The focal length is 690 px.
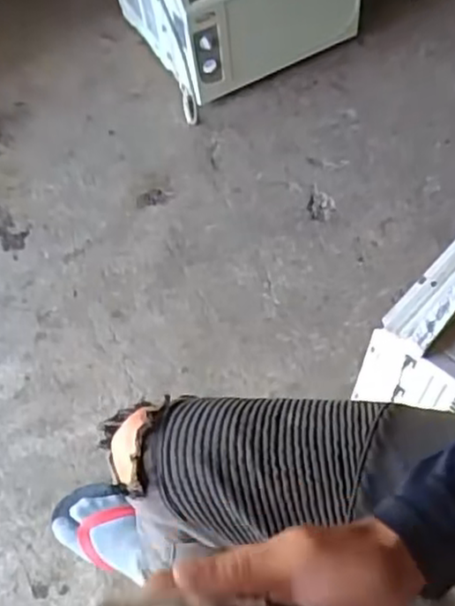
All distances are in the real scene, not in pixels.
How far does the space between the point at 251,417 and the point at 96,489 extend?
58.2 centimetres

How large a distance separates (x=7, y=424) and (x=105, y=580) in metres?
0.313

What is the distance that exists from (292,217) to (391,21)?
0.587 m

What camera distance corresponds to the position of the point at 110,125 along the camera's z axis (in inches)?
57.42

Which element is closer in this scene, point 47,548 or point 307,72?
point 47,548

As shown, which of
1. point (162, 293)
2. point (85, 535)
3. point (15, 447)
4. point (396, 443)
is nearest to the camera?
point (396, 443)

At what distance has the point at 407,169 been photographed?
1.373 m

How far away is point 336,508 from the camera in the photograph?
500mm

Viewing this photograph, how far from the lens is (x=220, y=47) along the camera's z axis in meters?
1.343

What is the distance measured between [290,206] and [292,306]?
224mm

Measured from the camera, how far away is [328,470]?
1.669 feet

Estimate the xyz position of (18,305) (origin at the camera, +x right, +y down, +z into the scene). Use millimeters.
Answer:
(-372, 7, 1256)

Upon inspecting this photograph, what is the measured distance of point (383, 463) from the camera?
1.636 feet

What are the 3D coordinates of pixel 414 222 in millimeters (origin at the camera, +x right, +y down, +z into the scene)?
(354, -149, 1292)

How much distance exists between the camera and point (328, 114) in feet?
4.799

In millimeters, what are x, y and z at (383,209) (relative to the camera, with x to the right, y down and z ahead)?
(300, -178, 1324)

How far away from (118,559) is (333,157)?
873 mm

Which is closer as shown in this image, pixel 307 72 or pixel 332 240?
pixel 332 240

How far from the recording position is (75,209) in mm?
1378

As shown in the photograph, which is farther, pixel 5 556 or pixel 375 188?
pixel 375 188

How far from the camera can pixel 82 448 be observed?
1123 mm

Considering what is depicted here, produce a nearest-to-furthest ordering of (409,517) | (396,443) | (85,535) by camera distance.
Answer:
(409,517) → (396,443) → (85,535)

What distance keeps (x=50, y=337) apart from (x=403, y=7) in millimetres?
1086
